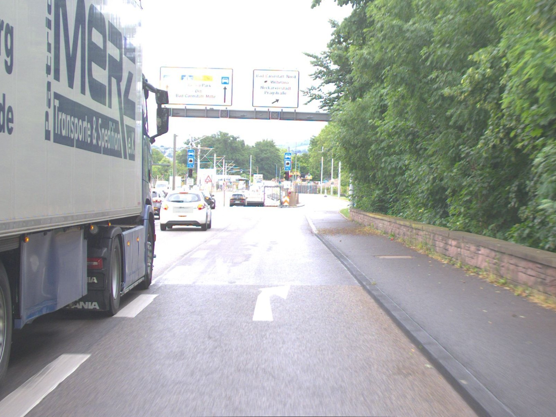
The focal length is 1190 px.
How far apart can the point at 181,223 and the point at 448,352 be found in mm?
32238

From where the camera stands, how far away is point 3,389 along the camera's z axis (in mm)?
9026

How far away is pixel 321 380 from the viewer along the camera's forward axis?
375 inches

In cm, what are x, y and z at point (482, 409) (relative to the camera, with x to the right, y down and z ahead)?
(140, 136, 815)

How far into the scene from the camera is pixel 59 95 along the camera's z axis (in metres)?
9.73

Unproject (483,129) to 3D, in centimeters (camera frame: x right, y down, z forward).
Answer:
(427, -162, 2469)

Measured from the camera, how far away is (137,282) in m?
14.9

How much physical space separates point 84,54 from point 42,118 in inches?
77.4

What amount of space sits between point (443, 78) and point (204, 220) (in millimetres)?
19492

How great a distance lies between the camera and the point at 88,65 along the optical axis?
36.4 feet

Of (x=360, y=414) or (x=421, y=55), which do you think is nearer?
(x=360, y=414)

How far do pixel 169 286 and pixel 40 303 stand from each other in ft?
28.1

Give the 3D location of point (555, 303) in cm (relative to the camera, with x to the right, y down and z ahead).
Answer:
(341, 117, 1463)

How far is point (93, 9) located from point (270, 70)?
5583cm

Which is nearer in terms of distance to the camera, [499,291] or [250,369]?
[250,369]

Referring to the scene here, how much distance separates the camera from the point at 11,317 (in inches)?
344

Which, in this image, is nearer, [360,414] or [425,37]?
[360,414]

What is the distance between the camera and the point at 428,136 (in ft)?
102

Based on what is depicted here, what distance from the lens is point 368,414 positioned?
811cm

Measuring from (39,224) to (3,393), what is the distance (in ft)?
4.23

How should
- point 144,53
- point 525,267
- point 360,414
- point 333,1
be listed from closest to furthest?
1. point 360,414
2. point 144,53
3. point 525,267
4. point 333,1

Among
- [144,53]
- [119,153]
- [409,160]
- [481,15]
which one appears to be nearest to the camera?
[119,153]

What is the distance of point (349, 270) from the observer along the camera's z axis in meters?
21.8
